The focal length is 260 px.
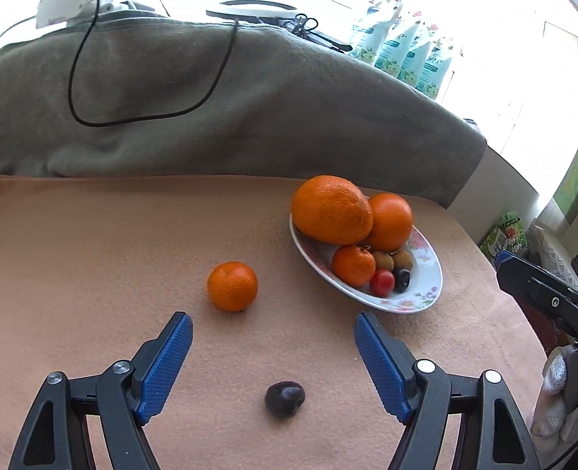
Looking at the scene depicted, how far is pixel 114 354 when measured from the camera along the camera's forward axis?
12.7 cm

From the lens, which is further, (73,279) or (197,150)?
(197,150)

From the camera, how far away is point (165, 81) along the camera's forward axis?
196 mm

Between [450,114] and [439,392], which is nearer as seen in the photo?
[439,392]

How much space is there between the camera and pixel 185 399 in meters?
0.124

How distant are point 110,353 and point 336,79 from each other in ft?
1.077

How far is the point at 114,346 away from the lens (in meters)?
0.130

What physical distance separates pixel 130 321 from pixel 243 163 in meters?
0.206

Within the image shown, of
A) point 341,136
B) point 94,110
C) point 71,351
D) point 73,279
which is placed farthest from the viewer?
point 341,136

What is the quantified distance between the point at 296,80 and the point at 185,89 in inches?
4.46

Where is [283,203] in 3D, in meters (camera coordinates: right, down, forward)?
(-0.006, -0.038, 0.300)

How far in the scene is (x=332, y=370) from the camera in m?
0.167

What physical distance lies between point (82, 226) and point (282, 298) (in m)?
0.207

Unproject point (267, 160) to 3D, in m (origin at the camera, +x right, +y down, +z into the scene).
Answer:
(-0.025, -0.087, 0.290)

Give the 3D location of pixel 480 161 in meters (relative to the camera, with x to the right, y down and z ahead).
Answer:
(0.390, -0.154, 0.395)

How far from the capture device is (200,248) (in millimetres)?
219

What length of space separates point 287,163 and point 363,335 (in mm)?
241

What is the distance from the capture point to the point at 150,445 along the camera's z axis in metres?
0.092

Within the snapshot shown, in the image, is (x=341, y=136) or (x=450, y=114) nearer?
(x=341, y=136)

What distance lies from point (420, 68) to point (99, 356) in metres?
0.687

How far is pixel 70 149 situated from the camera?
0.667ft

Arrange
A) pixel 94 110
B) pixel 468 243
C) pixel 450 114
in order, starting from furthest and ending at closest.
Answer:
pixel 468 243 > pixel 450 114 > pixel 94 110

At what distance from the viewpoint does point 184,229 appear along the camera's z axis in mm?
229
